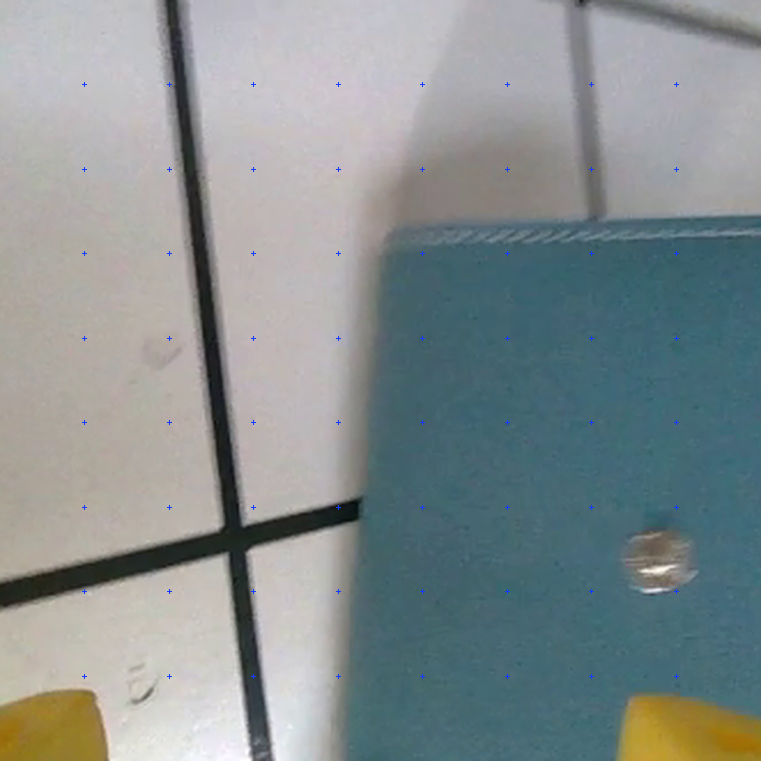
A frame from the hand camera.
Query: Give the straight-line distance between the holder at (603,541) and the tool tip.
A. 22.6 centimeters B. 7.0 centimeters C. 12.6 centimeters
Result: B.
